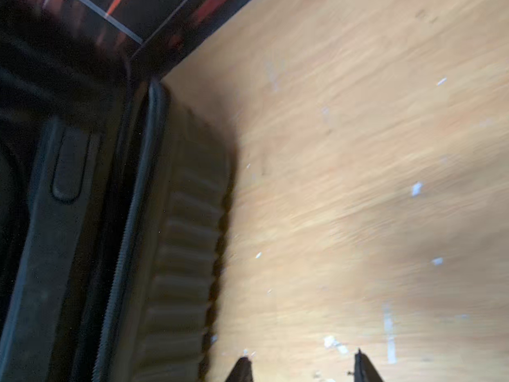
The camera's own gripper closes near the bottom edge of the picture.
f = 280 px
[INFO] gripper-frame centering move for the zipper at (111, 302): 0.112 m left; 0.033 m down
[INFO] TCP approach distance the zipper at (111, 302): 0.066 m
